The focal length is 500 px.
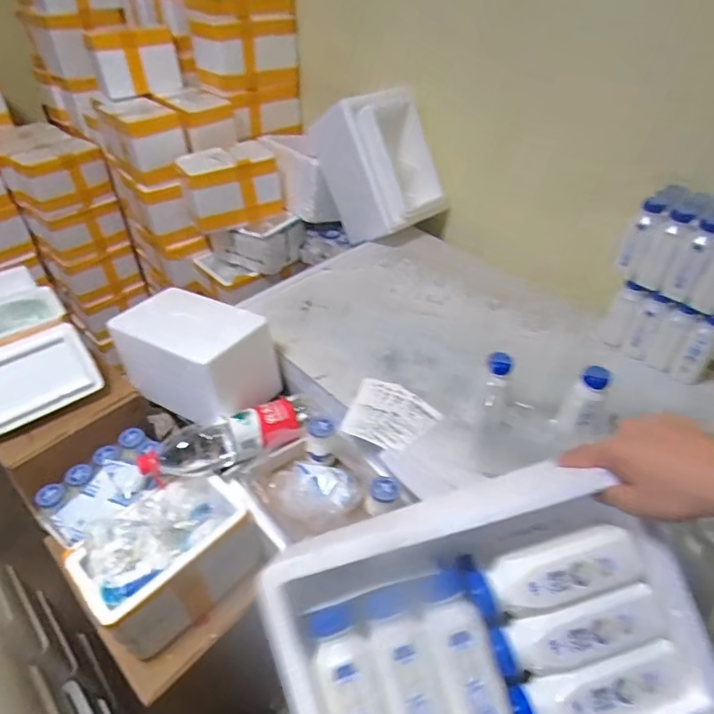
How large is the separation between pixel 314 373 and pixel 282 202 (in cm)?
70.4

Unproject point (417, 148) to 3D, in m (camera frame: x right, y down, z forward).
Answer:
(0.158, -0.547, 1.311)

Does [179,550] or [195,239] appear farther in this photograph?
[195,239]

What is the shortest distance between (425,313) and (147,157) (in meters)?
0.89

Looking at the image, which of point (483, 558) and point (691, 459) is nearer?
point (691, 459)

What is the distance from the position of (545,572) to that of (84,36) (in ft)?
5.56

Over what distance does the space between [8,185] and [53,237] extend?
20.9cm

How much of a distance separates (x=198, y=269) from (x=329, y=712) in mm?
1321

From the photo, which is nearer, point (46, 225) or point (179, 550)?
point (179, 550)

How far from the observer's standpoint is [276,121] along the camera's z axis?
1.62 metres

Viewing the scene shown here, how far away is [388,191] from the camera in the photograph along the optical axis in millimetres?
1277

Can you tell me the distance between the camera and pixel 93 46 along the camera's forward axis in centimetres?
135.4

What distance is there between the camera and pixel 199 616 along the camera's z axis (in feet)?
2.79

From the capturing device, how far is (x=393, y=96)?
1173 mm

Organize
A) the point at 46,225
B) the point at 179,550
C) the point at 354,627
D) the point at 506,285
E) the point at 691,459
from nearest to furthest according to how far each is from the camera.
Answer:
1. the point at 691,459
2. the point at 354,627
3. the point at 179,550
4. the point at 506,285
5. the point at 46,225

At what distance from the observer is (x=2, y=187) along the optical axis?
167.8 cm

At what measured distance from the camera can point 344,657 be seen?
422 millimetres

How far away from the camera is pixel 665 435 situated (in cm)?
41.3

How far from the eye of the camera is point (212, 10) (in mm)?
1349

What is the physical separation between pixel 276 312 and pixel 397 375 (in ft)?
1.05

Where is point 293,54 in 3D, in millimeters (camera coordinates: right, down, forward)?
(-196, -936, 1543)

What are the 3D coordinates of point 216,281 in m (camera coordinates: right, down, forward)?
(-0.415, -0.222, 1.472)

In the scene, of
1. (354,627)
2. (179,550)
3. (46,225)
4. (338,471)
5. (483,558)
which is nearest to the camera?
(354,627)
